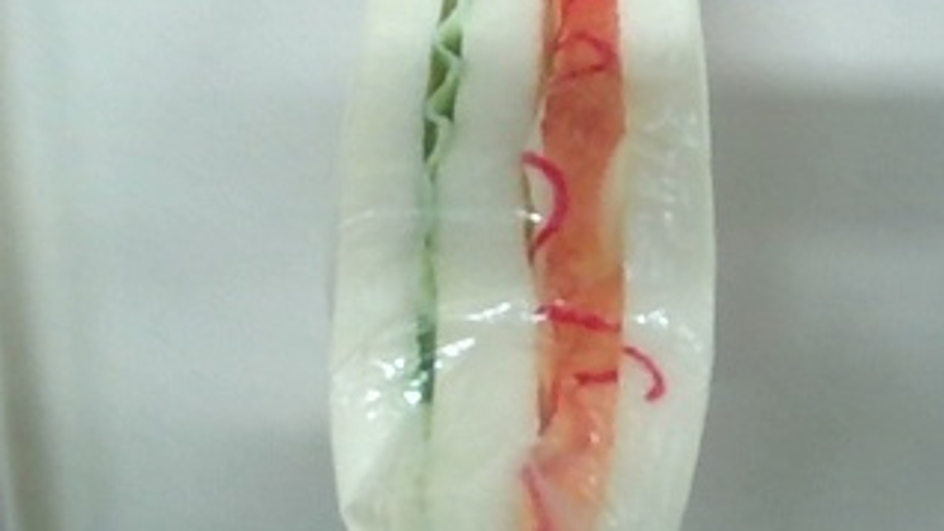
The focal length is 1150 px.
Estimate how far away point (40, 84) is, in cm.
23.2
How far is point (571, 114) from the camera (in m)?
0.146
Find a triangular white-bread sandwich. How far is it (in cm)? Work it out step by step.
Location: (523, 241)
Opposite edges: (334, 357), (707, 367)
Apparent size = sqrt((707 - 334)^2 + (367 - 357)^2) = 373 px
Physical size ≈ 4.4 cm
Distance = focal length * physical size / apparent size = 1150 * 4.4 / 373 = 13.6 cm
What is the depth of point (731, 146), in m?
0.233
